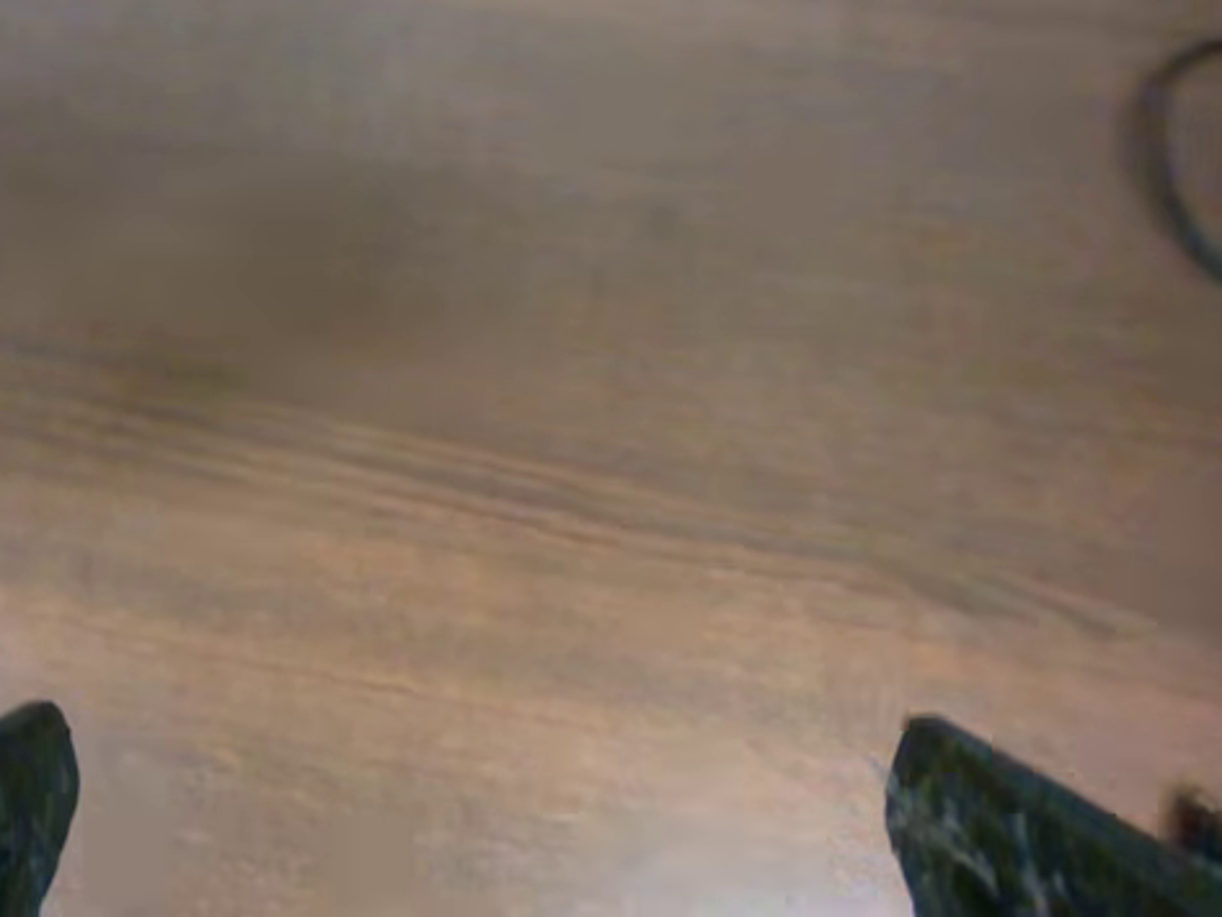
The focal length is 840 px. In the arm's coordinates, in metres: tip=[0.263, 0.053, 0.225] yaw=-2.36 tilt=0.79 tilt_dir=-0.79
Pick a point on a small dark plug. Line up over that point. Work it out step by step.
Small dark plug: pixel (1200, 820)
Going straight down, the gripper lands at: (486, 762)
Gap right in the picture ≈ 0.264 m
Gap up in the picture ≈ -0.018 m
Picture right, in the arm's axes = (cos(yaw), sin(yaw)) = (cos(-2.36), sin(-2.36)) = (-0.710, -0.704)
Picture up, in the arm's axes = (-sin(yaw), cos(yaw)) = (0.704, -0.710)
Move = gap right × picture right + gap up × picture up = 0.264 × (-0.710, -0.704) + (-0.018) × (0.704, -0.710) = (-0.200, -0.173) m
Goal = tip + move = (0.263, 0.053) + (-0.200, -0.173) = (0.063, -0.120) m
Length of the move = √((-0.200)² + (-0.173)²) = 0.264 m
Lined up already (within 0.02 m)? 0.264 ≥ 0.02, so no
